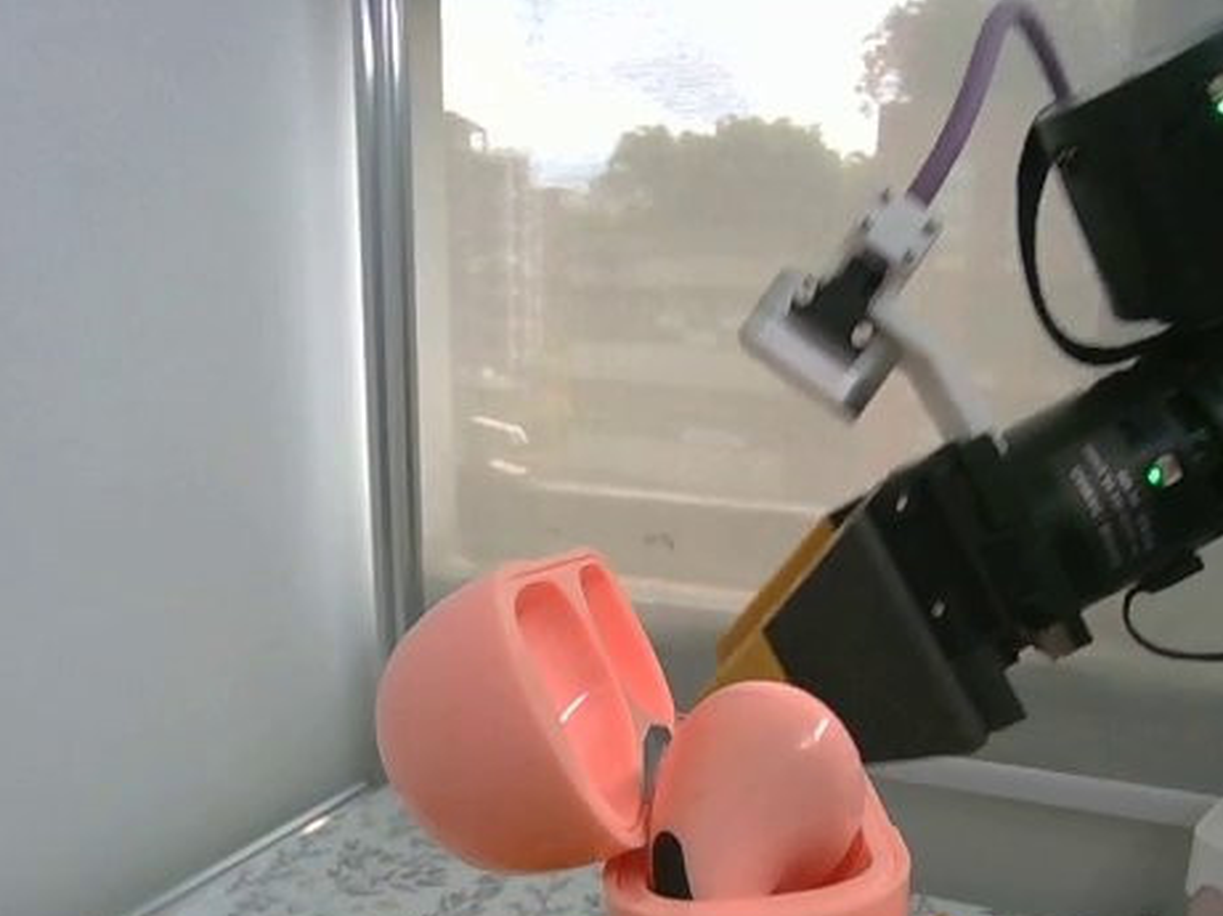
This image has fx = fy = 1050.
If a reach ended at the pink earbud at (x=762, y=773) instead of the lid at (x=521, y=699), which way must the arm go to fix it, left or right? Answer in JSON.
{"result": "left"}
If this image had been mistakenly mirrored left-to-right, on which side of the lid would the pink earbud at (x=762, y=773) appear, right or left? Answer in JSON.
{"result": "left"}
